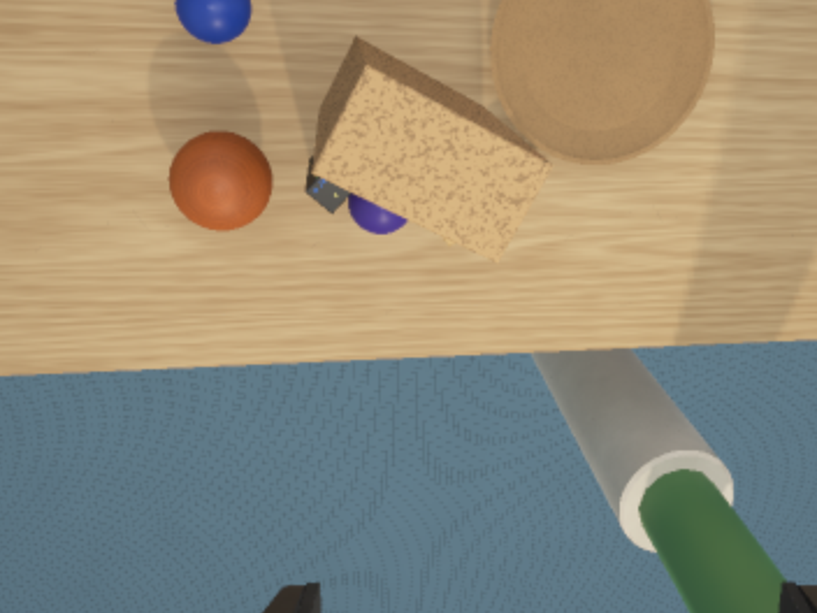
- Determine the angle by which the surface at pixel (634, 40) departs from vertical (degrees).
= 90
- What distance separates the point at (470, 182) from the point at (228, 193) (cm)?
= 16.8
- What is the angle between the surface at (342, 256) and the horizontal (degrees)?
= 0
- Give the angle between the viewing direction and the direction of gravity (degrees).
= 22
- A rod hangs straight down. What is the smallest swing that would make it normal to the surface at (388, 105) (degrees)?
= 0
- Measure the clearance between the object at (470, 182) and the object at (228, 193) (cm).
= 3.8
